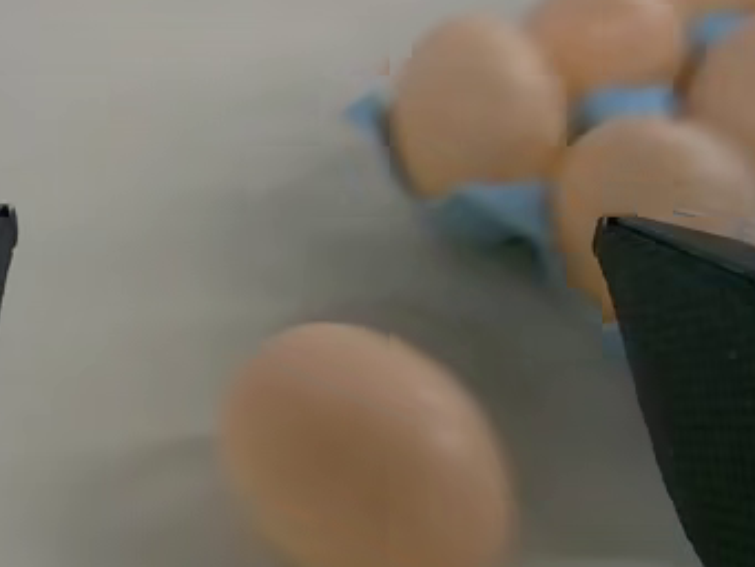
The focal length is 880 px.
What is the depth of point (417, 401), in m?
0.131
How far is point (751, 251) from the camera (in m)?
0.083
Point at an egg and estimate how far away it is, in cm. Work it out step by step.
Pixel: (364, 459)
Edges: (284, 556), (458, 382)
Size in the image = sqrt((458 - 284)**2 + (556 - 382)**2) = 246 px
Physical size ~ 3.8 cm
Distance from the camera = focal length * physical size / size in the image = 880 * 3.8 / 246 = 13.6 cm
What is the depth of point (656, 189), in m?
0.158
